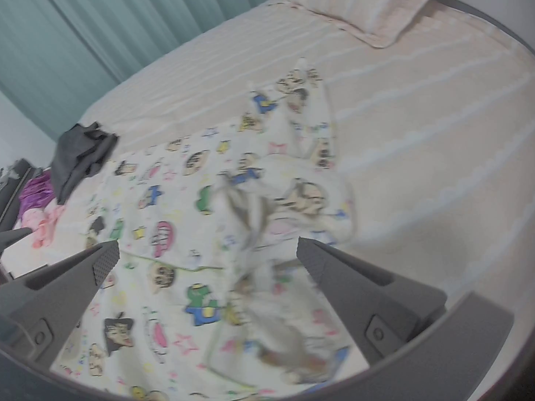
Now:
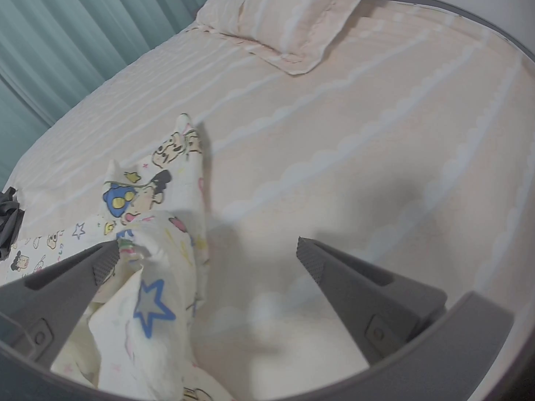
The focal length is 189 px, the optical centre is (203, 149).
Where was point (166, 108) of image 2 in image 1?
[274, 59]
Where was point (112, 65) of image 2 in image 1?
[187, 30]
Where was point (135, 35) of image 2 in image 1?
[212, 3]
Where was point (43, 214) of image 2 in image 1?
[149, 134]
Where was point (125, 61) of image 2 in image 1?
[199, 27]
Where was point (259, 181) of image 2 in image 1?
[359, 99]
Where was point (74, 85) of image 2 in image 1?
[148, 46]
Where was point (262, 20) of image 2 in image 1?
[352, 6]
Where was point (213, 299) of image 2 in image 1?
[340, 153]
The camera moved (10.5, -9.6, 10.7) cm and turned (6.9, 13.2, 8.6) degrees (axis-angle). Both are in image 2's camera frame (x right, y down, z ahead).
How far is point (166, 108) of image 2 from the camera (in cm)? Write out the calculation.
In image 1: (274, 59)
Lens distortion: too large to triangulate
Depth ≈ 33.2 cm
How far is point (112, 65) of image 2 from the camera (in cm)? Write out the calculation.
In image 1: (187, 30)
Lens distortion: too large to triangulate
Depth ≈ 120.8 cm
